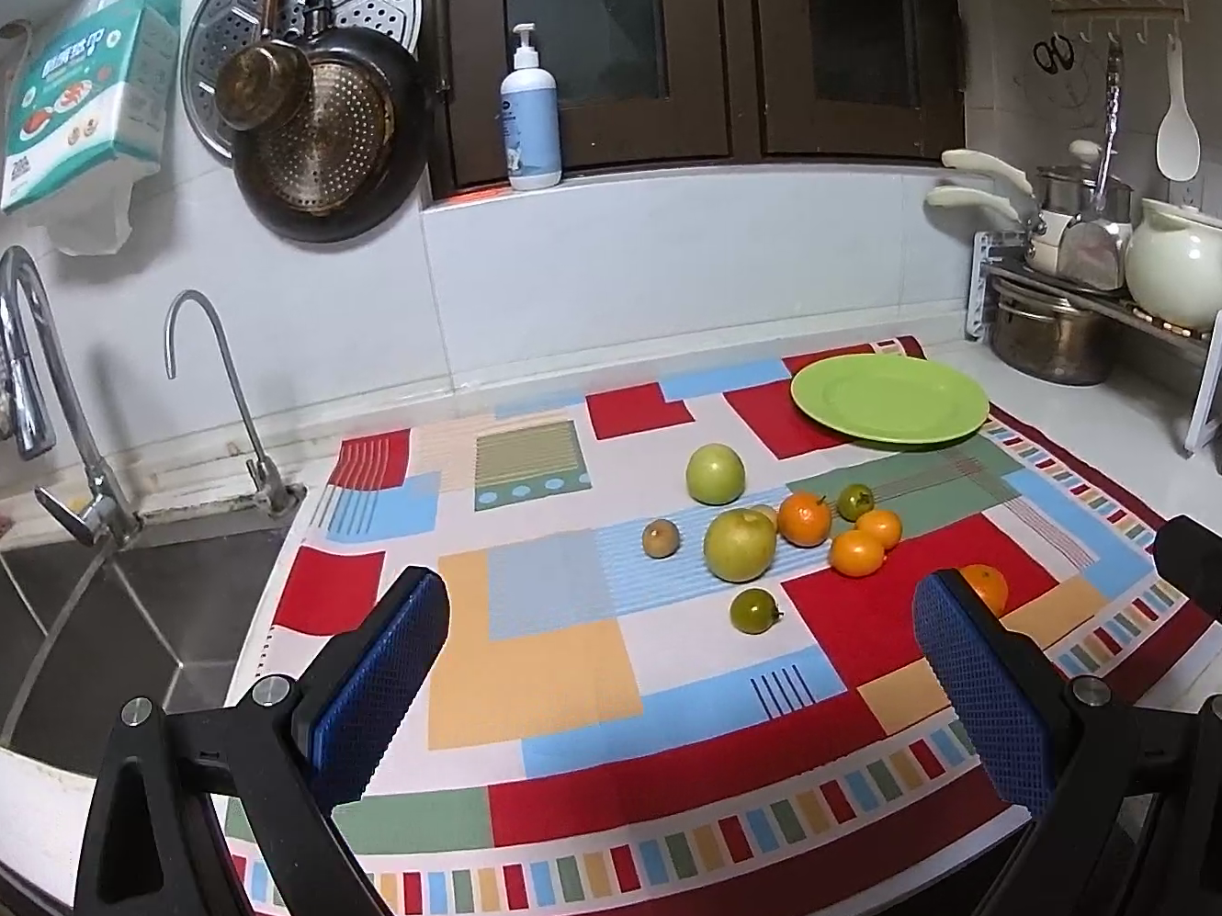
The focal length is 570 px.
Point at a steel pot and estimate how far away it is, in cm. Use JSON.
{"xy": [1052, 340], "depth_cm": 60.6}
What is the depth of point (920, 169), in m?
0.692
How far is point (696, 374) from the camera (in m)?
0.664
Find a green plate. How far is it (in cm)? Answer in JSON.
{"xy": [883, 398], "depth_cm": 60.7}
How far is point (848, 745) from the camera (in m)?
0.251
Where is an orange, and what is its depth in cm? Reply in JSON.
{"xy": [802, 514], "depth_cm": 39.0}
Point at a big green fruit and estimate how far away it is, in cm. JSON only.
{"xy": [715, 469], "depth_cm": 44.4}
